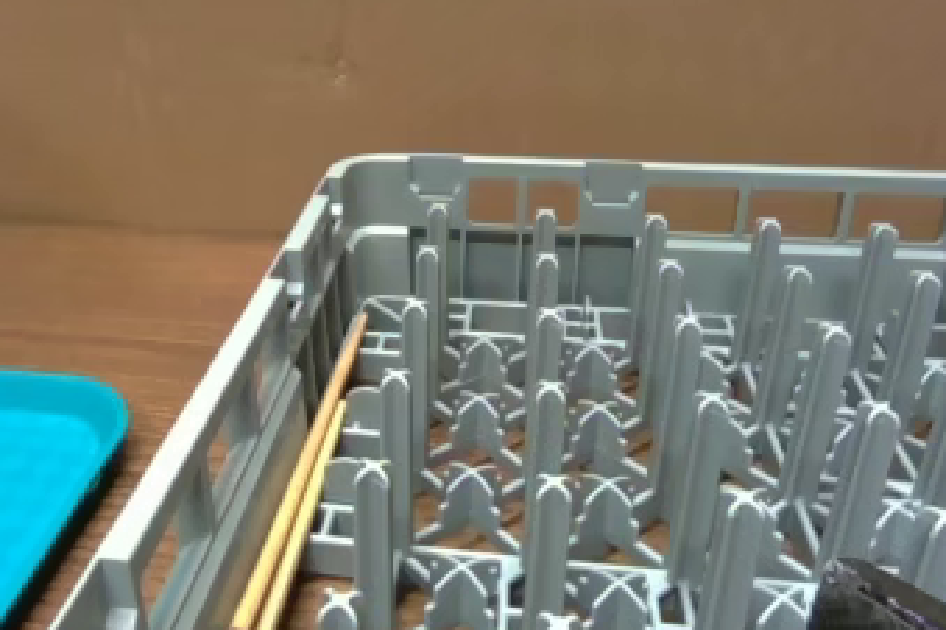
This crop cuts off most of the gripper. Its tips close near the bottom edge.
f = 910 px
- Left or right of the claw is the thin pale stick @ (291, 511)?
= left
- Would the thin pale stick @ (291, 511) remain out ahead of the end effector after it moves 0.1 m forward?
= yep
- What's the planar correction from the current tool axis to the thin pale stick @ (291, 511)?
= 0.032 m to the left / 0.159 m down
